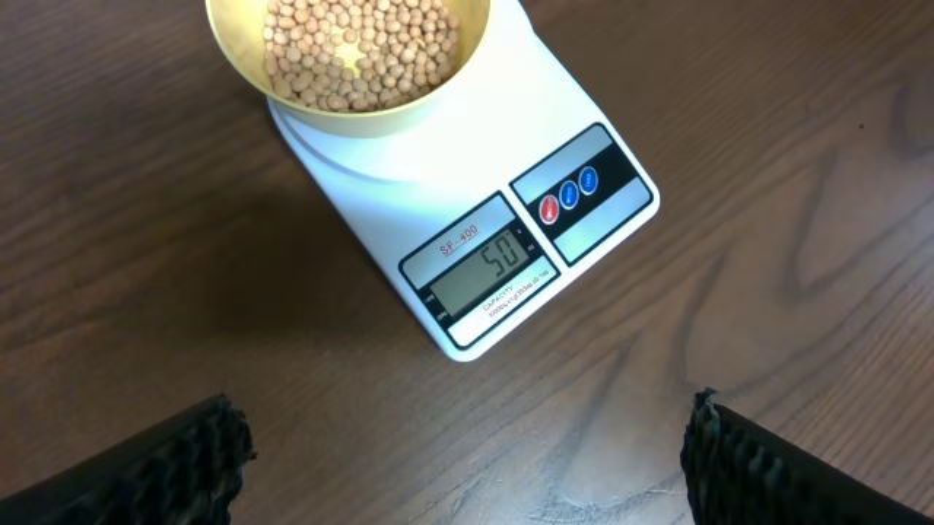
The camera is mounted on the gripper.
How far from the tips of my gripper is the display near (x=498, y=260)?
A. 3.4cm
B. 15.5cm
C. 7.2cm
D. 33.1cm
B

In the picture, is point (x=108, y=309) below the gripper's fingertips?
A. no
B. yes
A

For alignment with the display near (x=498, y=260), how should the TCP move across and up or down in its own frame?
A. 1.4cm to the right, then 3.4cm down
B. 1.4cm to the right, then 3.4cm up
A

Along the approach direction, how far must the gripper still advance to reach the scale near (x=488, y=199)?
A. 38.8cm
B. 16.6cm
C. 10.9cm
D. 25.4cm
B

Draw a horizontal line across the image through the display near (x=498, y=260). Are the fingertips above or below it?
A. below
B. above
A

